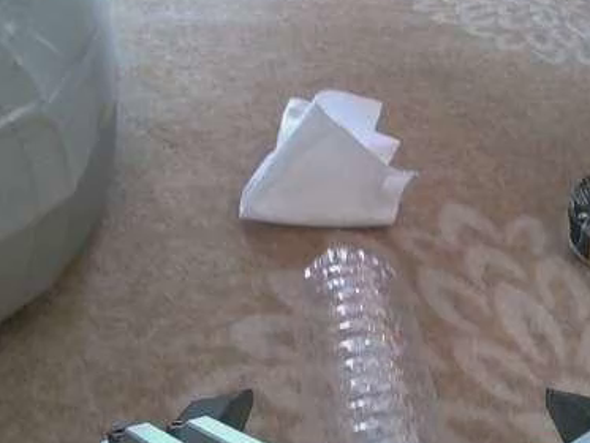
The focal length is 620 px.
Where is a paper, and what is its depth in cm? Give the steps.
Position in the image: (326, 174)
Endpoints: (324, 225), (335, 91)
Span in pixels = sqrt((335 - 324)^2 + (225 - 91)^2) = 134 px
Physical span ≈ 9.0 cm
Distance = focal length * physical span / span in pixels = 620 * 9.0 / 134 = 41.6 cm
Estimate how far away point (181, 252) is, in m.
0.400
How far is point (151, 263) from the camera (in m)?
0.389
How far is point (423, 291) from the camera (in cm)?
40.1
